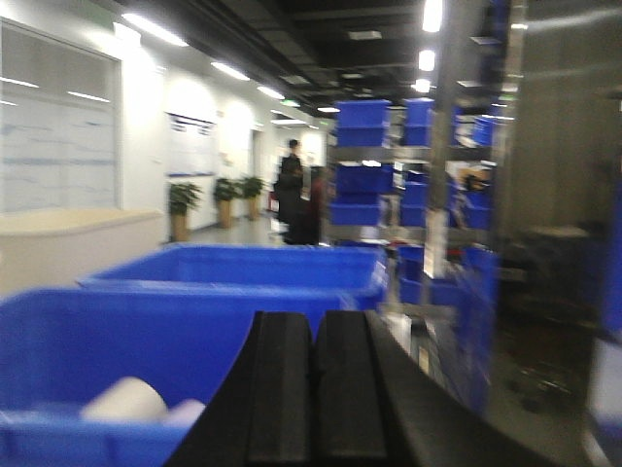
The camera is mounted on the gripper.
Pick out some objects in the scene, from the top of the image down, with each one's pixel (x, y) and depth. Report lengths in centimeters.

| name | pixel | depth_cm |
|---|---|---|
| blue plastic bin | [360, 274] | 90.0 |
| blue plastic bin | [60, 348] | 61.9 |
| white cylindrical object | [130, 398] | 50.8 |
| white cylindrical object | [186, 413] | 49.8 |

